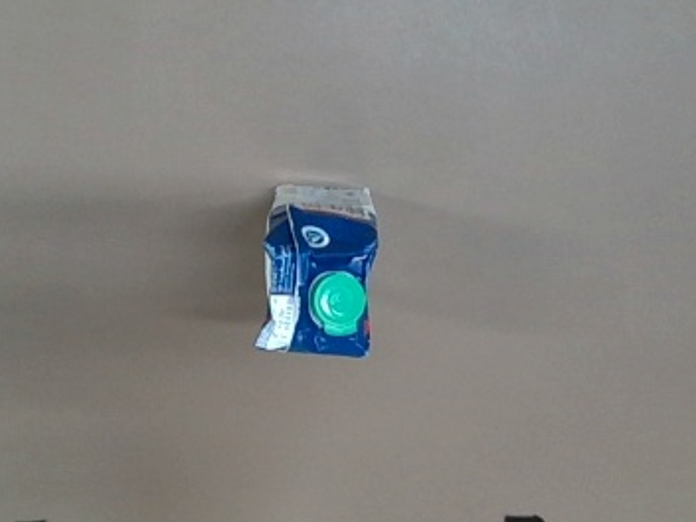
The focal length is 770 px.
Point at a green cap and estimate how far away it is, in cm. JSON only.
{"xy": [339, 299], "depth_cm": 42.8}
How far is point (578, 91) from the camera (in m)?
0.60
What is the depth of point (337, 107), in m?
0.60
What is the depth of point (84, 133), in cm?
60.7
